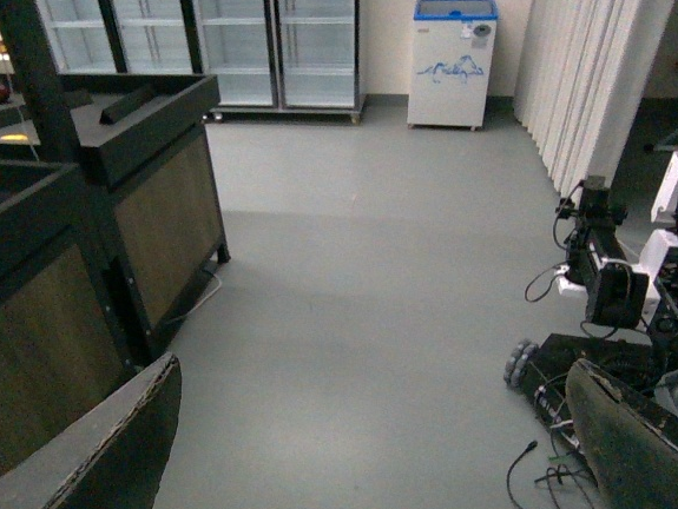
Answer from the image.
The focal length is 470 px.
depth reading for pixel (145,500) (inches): 3.3
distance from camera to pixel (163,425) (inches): 3.5
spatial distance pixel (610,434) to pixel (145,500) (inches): 3.4
